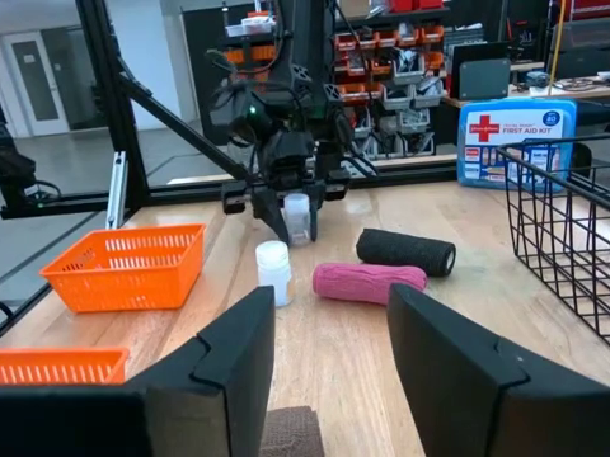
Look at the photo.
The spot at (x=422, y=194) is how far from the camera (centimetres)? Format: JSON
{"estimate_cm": 68.1}
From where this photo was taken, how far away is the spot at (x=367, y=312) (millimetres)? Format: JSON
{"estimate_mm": 392}
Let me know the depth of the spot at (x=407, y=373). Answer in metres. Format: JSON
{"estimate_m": 0.092}
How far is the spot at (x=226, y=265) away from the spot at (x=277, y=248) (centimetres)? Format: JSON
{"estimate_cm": 12.7}
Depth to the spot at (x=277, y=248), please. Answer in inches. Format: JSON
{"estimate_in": 16.0}
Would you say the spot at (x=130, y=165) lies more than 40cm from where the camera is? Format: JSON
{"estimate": true}
